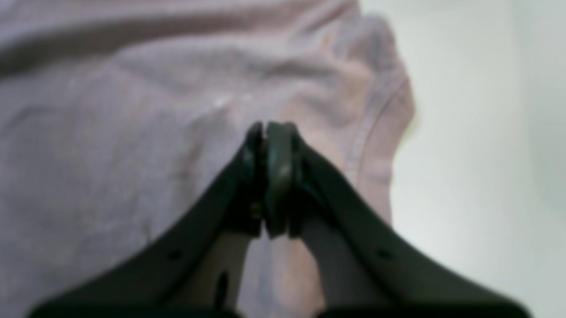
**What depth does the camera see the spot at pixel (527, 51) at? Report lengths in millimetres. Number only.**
174

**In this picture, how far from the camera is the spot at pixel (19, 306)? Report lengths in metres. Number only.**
0.138

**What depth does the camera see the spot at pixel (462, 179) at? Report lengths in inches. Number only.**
6.3

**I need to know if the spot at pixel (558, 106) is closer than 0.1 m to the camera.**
no

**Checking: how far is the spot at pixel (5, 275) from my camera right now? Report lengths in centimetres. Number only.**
13.9

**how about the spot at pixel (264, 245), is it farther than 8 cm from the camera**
yes

